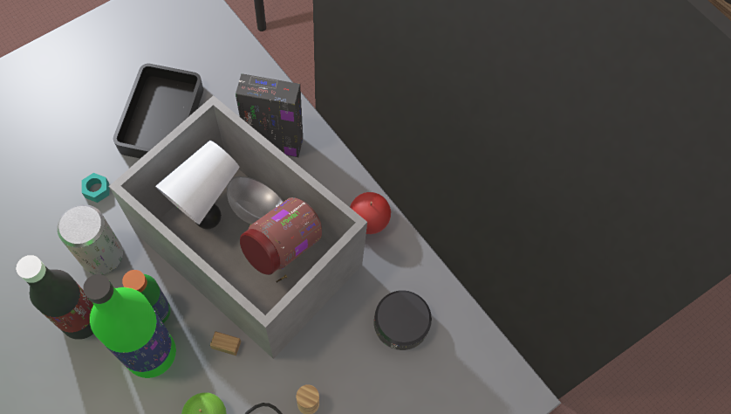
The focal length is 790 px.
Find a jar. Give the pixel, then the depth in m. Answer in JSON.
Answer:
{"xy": [281, 236], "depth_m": 1.072}

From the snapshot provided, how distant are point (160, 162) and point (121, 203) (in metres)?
0.08

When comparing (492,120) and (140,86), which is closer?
(140,86)

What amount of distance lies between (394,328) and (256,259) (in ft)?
0.77

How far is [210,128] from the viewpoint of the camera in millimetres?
1198

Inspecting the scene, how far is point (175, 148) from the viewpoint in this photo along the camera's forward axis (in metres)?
1.15

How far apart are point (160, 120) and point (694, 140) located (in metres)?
0.83

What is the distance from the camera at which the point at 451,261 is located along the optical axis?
2.08m

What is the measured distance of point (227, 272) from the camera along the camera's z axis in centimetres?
122.7

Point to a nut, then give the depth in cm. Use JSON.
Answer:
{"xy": [92, 182], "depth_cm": 127.2}

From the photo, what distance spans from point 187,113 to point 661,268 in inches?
31.96

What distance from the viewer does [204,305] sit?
47.52 inches

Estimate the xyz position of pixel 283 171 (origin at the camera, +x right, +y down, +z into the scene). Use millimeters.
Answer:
(-120, -51, 1152)

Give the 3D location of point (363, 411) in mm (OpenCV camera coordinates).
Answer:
(-3, 297, 1152)

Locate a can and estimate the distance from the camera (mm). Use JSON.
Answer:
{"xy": [402, 320], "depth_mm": 1175}

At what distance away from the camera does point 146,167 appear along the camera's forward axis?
111.9 centimetres

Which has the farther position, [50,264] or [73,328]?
[50,264]

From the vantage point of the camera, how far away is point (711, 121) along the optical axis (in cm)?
100.5

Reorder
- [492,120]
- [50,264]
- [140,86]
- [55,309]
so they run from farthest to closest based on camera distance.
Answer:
[492,120] > [140,86] > [50,264] > [55,309]

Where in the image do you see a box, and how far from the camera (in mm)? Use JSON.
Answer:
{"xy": [272, 111], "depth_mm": 1196}

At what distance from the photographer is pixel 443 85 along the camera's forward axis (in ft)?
5.11
